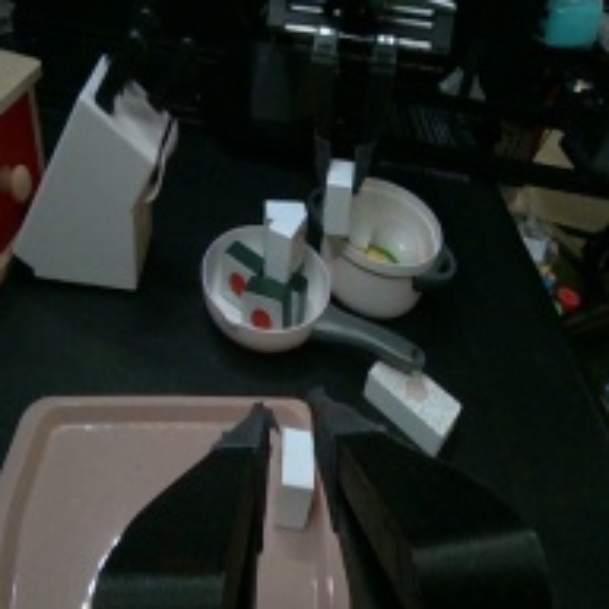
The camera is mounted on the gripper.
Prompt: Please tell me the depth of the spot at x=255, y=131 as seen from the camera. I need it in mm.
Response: Its depth is about 675 millimetres.

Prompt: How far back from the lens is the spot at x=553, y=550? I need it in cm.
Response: I'd say 38.7 centimetres.

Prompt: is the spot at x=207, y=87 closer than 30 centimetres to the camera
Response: nope

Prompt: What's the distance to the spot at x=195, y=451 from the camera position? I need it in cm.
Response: About 37.9 centimetres.

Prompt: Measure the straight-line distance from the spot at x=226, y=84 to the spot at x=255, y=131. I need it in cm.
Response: The distance is about 6.5 centimetres.

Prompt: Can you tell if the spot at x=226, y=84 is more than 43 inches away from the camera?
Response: nope

